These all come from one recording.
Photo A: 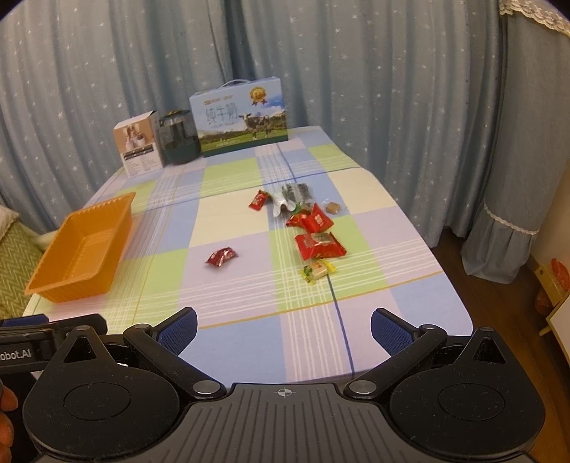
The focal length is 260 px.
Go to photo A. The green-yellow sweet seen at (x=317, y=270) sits 367 mm from the camera.
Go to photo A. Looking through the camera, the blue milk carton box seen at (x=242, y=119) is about 739 mm away.
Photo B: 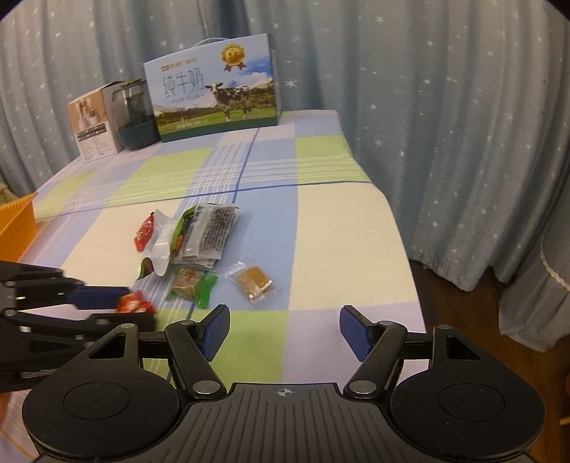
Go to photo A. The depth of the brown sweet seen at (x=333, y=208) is 478 mm.
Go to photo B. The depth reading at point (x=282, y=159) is 381 mm.
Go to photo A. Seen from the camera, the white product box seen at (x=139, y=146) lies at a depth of 722 mm.
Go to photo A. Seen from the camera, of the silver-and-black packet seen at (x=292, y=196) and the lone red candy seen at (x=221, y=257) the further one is the silver-and-black packet.
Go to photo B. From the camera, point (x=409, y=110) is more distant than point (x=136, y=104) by 148 mm.
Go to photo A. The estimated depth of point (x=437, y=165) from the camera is 1100 mm.
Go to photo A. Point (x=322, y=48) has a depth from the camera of 778 mm.
